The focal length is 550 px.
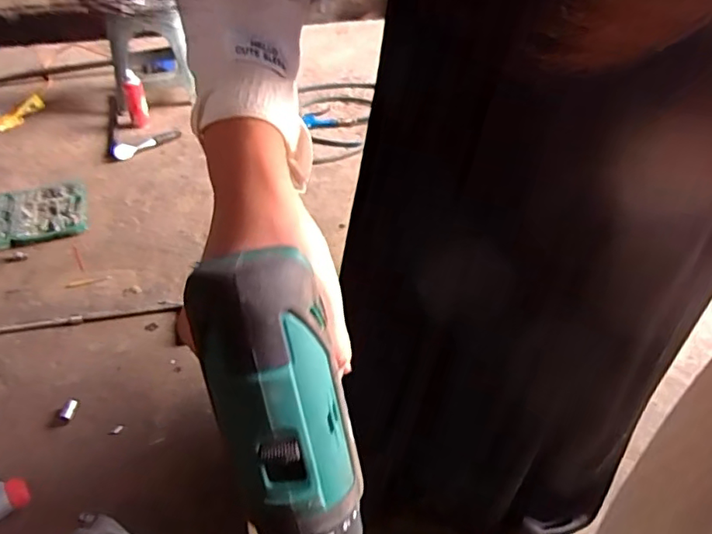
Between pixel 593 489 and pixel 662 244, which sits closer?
pixel 662 244

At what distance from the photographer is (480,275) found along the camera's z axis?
0.601 m

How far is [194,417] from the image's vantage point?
3.158ft

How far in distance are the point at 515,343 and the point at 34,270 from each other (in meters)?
1.192

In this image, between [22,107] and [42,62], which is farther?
[42,62]

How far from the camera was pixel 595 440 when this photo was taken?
25.66 inches

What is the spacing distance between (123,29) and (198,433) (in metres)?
1.557

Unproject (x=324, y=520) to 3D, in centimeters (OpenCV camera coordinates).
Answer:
(-1.3, 10.2, 21.5)

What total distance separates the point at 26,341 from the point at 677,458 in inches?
48.90

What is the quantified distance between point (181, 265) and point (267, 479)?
3.995 ft

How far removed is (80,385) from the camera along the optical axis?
3.334 ft

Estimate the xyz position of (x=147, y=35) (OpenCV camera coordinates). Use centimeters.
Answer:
(-78.6, -86.4, 206.1)

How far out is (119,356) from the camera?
1087 millimetres

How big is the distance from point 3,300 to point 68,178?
0.501 meters

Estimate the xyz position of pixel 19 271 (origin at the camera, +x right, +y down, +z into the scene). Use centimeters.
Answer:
(-84.1, 0.9, 129.5)

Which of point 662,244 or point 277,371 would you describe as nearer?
point 277,371

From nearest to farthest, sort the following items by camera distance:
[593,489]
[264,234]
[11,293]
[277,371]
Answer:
[277,371] < [264,234] < [593,489] < [11,293]

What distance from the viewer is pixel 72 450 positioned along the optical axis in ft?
2.964

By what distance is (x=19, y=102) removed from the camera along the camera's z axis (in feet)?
6.596

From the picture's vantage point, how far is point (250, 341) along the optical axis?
7.61 inches

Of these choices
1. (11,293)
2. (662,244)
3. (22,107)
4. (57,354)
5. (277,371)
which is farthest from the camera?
(22,107)

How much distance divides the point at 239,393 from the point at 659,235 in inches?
16.62

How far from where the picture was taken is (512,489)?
0.696m
